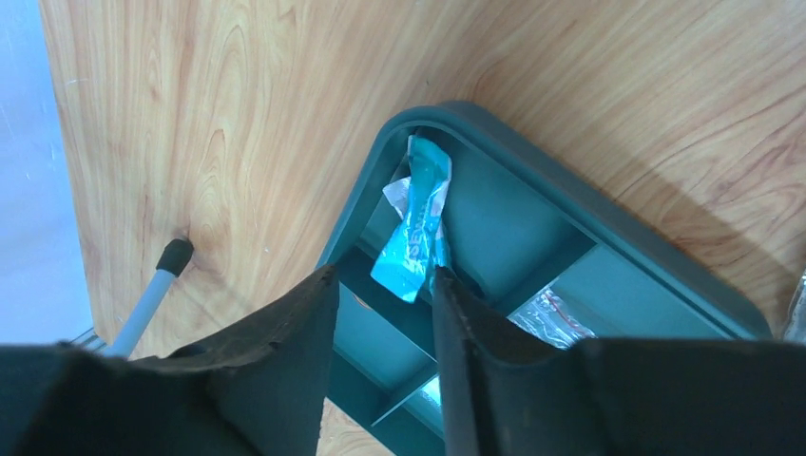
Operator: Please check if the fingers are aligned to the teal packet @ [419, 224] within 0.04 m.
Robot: yes
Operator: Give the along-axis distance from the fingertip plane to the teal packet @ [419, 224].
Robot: 0.028 m more.
